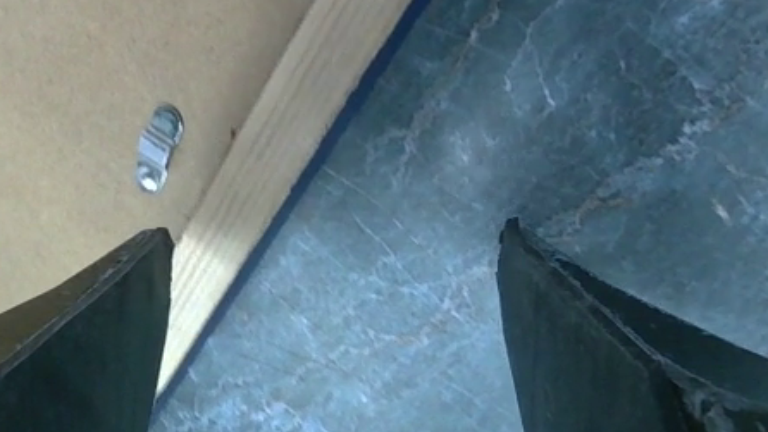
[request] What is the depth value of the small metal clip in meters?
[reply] Approx. 0.168 meters.
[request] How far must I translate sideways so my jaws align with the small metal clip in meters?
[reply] 0.039 meters to the left.
